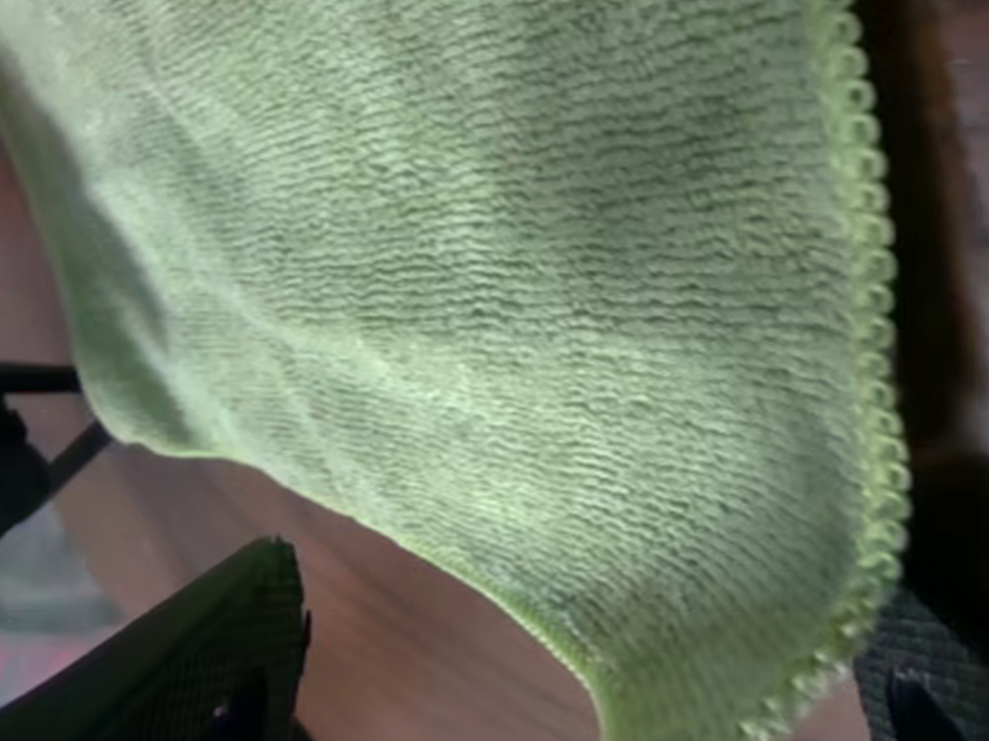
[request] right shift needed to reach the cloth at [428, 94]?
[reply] no
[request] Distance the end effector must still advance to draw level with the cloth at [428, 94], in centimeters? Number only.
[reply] 4.0
